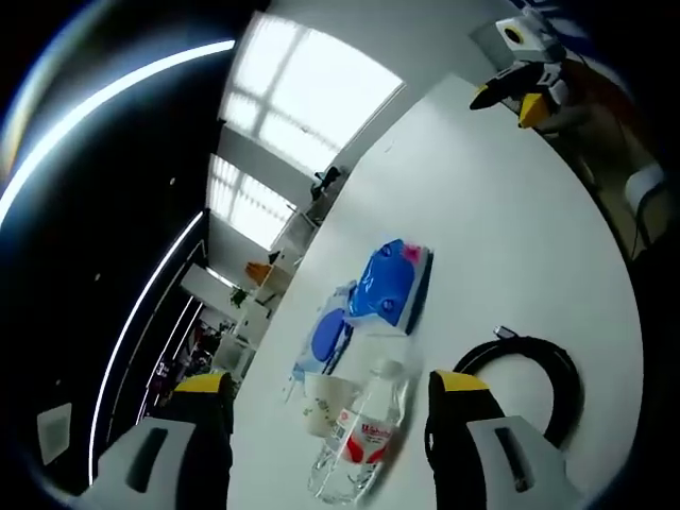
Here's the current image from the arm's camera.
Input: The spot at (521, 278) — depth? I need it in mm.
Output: That's 168 mm.
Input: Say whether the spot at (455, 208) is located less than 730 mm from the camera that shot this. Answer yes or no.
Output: Yes
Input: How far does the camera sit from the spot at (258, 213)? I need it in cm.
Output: Depth: 442.8 cm.
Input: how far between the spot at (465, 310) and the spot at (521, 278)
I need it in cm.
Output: Somewhere around 7.3 cm.
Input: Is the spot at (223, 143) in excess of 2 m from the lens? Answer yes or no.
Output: Yes
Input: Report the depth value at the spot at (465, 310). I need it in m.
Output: Around 0.215 m.
